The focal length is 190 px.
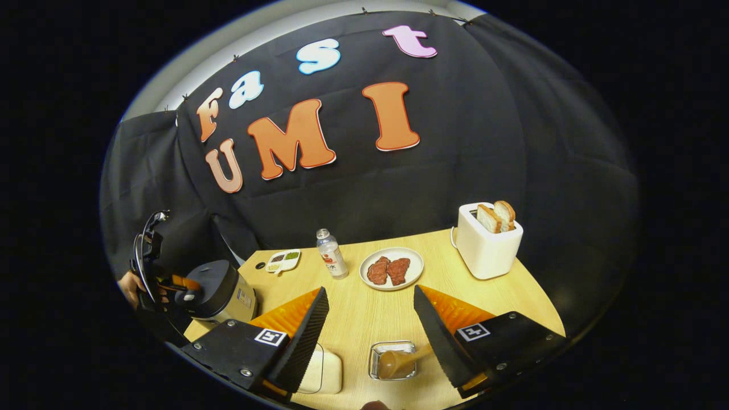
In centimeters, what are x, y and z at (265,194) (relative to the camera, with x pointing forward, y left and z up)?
(78.4, 48.5, 7.6)

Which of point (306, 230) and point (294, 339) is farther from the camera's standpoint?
point (306, 230)

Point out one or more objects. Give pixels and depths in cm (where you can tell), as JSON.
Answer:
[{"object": "clear plastic bottle", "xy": [332, 253]}, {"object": "cream rectangular container", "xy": [325, 373]}, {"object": "pale wooden tabletop", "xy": [369, 319], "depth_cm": 38.0}, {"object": "small wire chopstick holder", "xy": [375, 365]}]

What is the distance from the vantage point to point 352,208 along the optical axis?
75.7 centimetres

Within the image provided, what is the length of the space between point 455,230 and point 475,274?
300 millimetres

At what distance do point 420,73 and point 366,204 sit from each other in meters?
0.642

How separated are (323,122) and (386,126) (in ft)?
0.782

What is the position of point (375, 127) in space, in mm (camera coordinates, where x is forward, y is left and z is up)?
(600, -34, 332)

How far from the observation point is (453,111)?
52.6 centimetres

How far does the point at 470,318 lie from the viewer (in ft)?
0.260

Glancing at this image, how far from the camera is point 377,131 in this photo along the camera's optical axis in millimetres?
606

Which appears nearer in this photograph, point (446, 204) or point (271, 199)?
point (446, 204)

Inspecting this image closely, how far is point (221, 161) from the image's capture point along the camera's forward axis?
2.372 feet

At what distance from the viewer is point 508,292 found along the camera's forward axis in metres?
0.305

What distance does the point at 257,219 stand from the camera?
0.864 meters

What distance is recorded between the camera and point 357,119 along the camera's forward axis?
0.594m

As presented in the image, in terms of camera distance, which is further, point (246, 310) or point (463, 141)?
point (463, 141)

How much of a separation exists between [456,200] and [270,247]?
3.332ft
